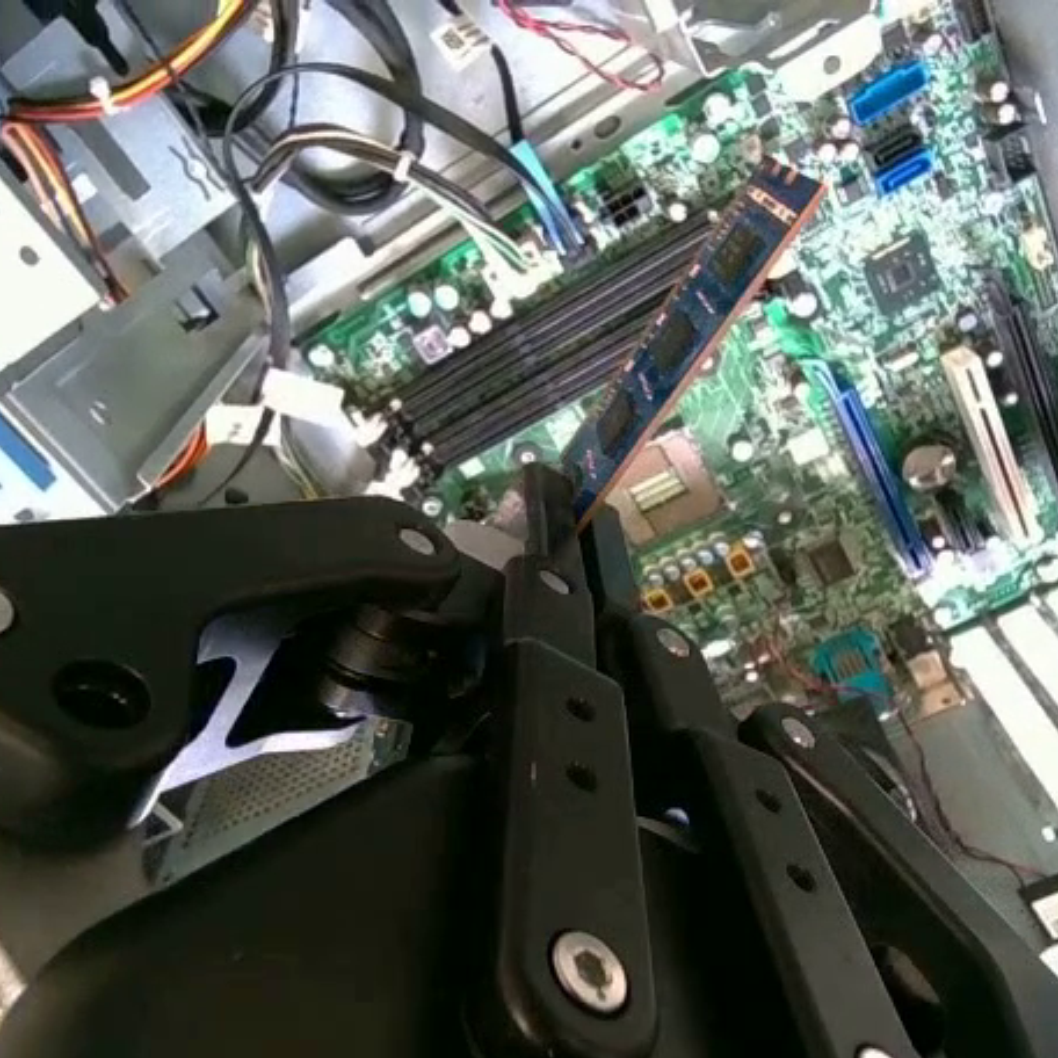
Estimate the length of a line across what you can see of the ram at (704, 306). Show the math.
Physical span ≈ 5.9 cm
Edges: (576, 496), (794, 173)
Span in the image = √((794 − 576)² + (496 − 173)²) = 390 px
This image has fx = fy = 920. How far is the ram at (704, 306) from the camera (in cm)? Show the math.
Distance from the camera = focal length × physical span ÷ span in the image = 920 × 5.9 ÷ 390 = 13.9 cm
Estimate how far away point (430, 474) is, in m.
0.344
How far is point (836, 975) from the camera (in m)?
0.070
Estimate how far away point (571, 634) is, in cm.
10.9
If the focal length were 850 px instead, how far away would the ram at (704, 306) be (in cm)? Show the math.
Distance from the camera = focal length × physical span ÷ span in the image = 850 × 5.9 ÷ 390 = 12.9 cm
